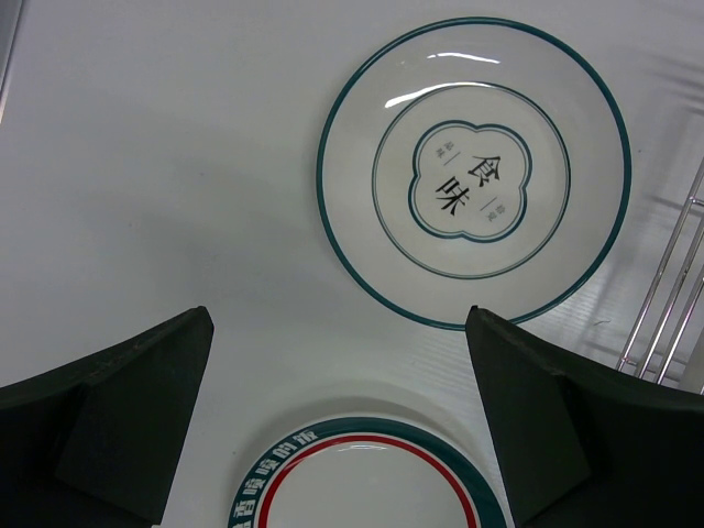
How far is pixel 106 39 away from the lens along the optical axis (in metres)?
0.309

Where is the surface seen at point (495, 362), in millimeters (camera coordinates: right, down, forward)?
(40, 28, 123)

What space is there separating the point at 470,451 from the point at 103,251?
1.002 feet

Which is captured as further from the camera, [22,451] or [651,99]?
[651,99]

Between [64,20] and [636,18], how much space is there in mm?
399

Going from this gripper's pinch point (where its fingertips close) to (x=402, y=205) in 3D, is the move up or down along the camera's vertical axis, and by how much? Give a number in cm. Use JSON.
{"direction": "up", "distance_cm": 5.9}

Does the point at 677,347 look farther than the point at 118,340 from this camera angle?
No

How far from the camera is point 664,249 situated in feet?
0.950

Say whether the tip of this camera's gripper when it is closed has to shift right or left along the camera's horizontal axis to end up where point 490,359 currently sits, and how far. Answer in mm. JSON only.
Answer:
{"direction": "right", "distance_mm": 46}

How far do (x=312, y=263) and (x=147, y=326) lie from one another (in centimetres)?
13.3

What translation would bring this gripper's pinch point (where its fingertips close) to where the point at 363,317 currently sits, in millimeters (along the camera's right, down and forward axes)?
(12, 19, 157)

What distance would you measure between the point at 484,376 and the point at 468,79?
22.3 cm

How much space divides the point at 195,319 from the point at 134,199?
0.218 meters

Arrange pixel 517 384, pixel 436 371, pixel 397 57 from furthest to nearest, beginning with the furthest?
pixel 436 371, pixel 397 57, pixel 517 384

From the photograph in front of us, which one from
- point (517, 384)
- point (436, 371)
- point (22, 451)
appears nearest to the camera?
point (22, 451)

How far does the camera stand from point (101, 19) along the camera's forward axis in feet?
1.013

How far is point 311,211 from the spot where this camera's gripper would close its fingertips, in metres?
0.167

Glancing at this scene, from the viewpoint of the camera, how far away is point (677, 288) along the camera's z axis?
290 millimetres

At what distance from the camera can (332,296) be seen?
0.307m

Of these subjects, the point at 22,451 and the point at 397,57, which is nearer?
the point at 22,451

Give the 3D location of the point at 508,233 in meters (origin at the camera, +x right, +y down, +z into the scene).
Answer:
(0.104, -0.021, 0.292)

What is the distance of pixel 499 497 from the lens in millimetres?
305

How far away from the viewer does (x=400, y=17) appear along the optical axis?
0.961 ft

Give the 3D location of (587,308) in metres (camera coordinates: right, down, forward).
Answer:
(0.160, 0.030, 0.295)

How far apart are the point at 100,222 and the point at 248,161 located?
0.396 feet

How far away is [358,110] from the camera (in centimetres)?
28.9

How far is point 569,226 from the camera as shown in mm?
287
